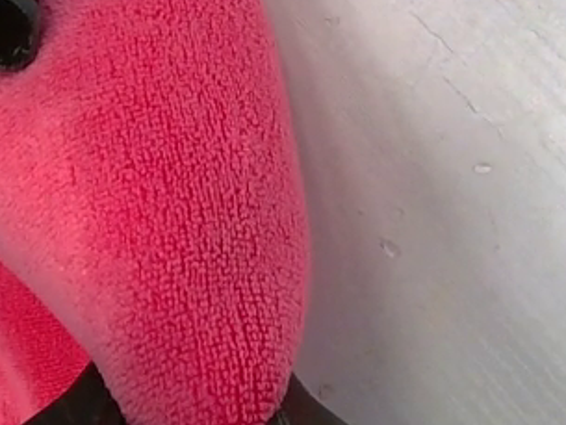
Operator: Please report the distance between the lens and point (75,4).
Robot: 4.7 inches
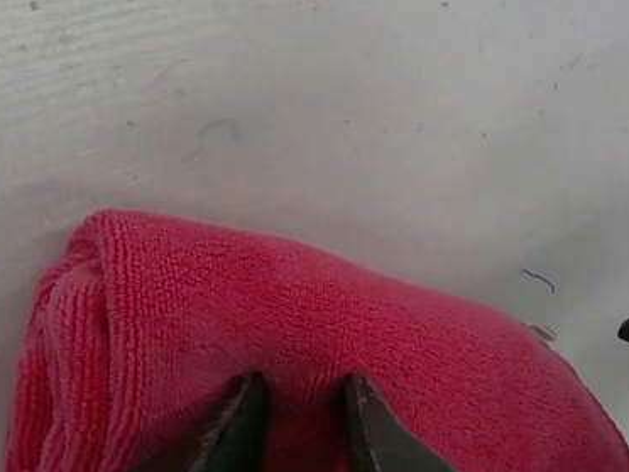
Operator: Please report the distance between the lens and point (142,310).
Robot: 5.1 inches
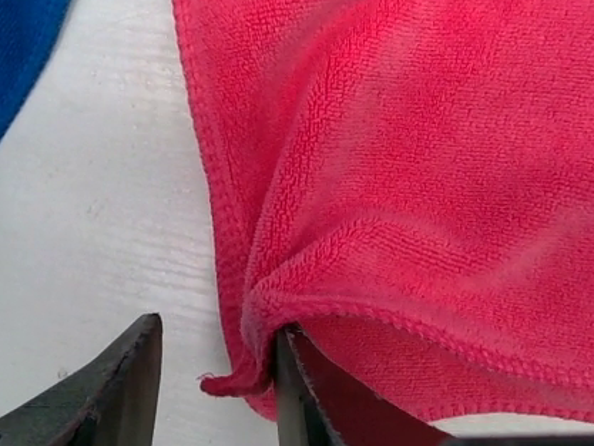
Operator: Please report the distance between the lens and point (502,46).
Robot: 6.1 inches
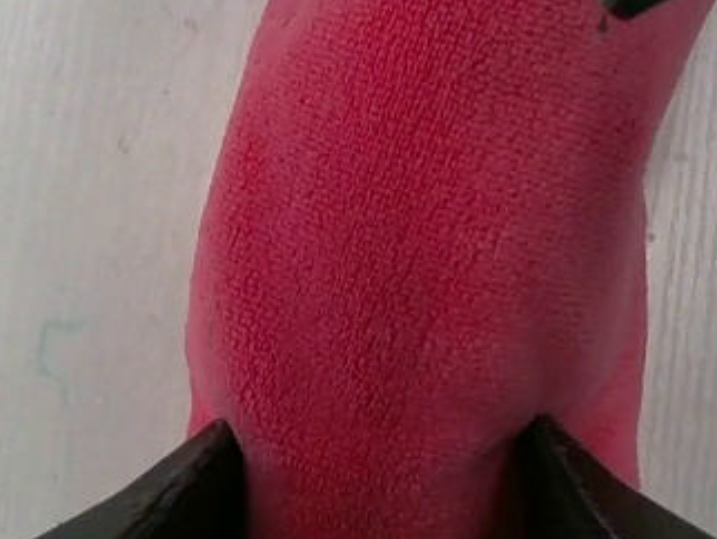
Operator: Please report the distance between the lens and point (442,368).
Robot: 4.6 inches
